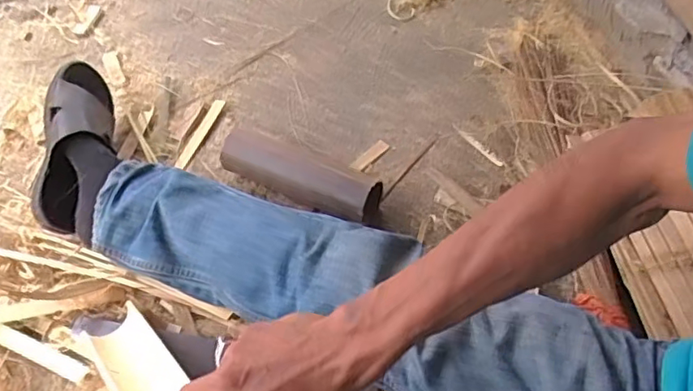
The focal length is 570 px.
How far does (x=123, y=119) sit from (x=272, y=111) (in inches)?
9.29

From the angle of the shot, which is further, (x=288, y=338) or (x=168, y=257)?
(x=168, y=257)

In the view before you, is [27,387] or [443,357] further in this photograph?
[27,387]

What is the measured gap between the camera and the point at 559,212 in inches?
14.27

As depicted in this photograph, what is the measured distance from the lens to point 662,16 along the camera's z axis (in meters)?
0.831

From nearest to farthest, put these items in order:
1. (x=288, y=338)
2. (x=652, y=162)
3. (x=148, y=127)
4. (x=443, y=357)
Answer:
(x=652, y=162)
(x=288, y=338)
(x=443, y=357)
(x=148, y=127)

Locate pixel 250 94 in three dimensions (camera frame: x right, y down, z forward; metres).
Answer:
(-0.162, -0.173, 0.988)

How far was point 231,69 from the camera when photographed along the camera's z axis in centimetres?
102.5

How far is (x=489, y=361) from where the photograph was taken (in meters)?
0.507

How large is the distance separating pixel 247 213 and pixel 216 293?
0.106 metres

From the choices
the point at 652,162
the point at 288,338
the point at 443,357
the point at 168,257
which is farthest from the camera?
the point at 168,257

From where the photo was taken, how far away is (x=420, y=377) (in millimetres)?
532

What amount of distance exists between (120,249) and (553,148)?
0.626m

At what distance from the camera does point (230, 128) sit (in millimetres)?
949

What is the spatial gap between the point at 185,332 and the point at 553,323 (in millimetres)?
477

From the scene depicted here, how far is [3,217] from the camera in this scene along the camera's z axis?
34.60 inches

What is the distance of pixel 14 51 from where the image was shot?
108.5cm

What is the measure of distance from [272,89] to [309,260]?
453mm

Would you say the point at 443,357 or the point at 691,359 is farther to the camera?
the point at 443,357

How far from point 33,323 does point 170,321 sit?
0.547ft

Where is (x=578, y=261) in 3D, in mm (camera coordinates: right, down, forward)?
(161, 46, 381)

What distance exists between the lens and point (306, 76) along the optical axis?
100.8cm

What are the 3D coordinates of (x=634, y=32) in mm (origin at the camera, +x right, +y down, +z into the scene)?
(479, -271, 893)
